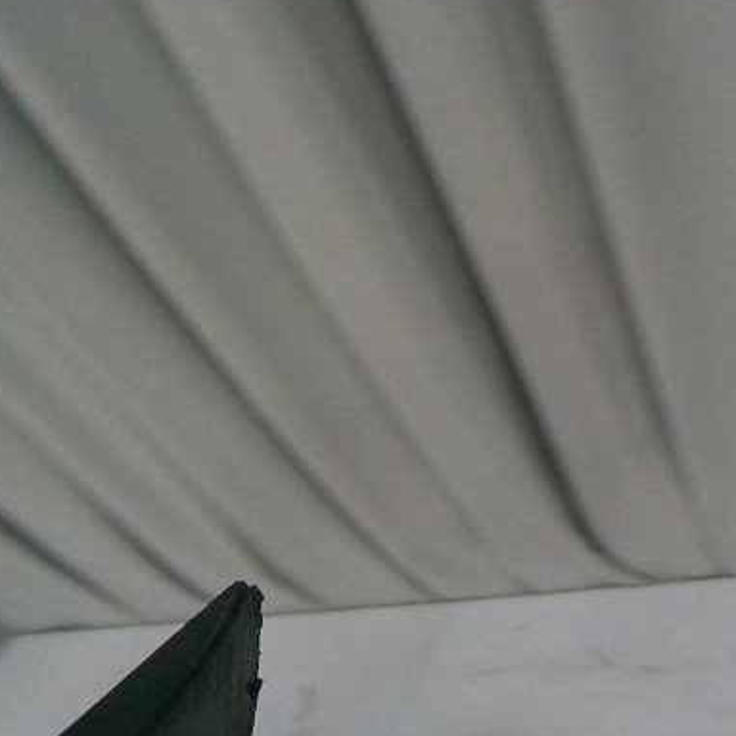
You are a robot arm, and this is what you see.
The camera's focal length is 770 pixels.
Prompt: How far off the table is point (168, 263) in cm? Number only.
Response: 32.9

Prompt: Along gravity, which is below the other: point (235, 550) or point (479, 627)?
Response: point (479, 627)

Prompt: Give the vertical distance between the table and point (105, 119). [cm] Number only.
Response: 40.0

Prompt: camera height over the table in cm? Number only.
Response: 39.9

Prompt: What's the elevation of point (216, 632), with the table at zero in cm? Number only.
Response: 35.1

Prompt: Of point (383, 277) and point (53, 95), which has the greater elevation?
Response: point (53, 95)

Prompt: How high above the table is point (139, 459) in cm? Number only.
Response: 20.8

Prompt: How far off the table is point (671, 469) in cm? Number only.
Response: 12.0

